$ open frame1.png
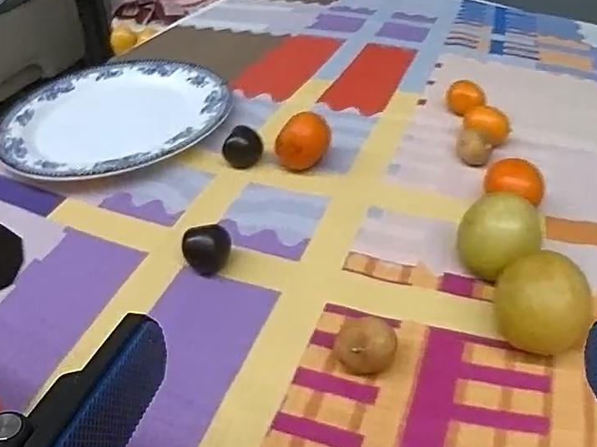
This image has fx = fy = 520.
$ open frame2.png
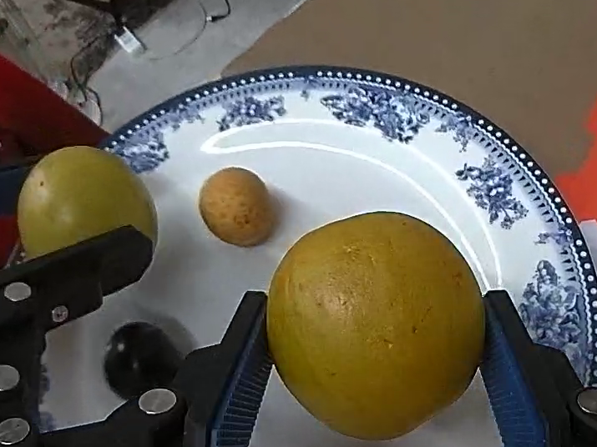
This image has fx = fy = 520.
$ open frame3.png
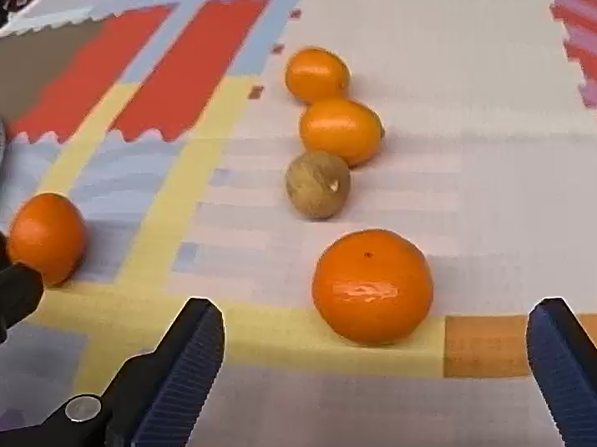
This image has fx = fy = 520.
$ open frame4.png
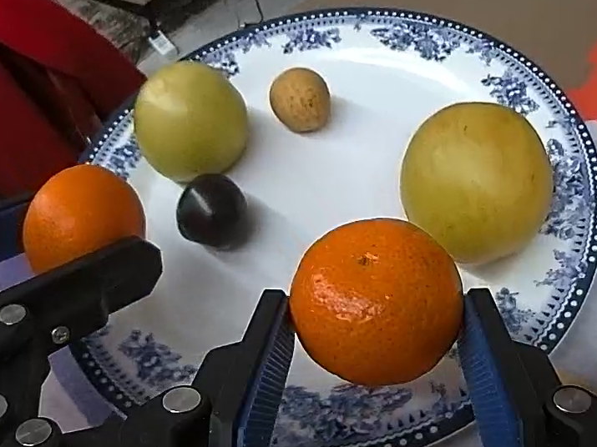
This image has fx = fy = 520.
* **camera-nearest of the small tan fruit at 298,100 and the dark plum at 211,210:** The dark plum.
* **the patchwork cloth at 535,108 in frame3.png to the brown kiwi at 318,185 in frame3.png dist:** 13 cm.
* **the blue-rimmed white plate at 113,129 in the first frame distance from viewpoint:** 39 cm.
